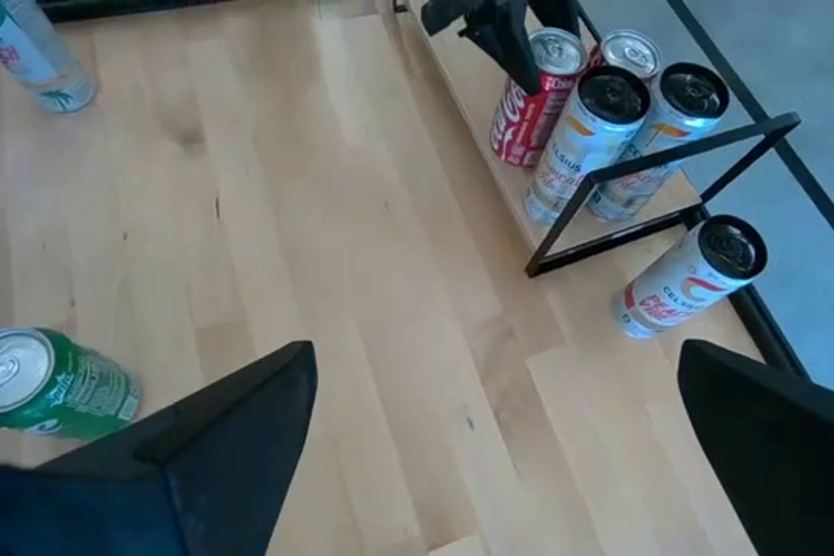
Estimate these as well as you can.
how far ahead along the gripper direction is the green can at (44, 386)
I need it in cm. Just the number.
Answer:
17.2
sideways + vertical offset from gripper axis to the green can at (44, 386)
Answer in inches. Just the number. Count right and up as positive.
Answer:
(-10.5, -4.6)
